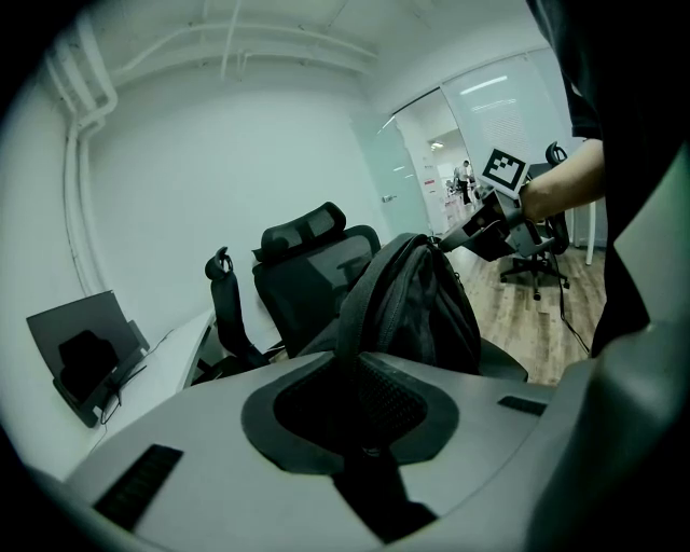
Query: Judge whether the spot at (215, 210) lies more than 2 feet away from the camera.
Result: Yes.
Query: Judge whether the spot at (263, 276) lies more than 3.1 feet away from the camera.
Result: No.
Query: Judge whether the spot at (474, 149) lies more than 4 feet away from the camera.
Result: Yes.
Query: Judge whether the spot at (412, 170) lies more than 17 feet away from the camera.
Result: No.
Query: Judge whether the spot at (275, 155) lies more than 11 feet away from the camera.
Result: No.
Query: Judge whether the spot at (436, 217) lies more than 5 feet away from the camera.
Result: Yes.
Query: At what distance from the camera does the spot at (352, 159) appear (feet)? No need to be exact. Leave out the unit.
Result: 6
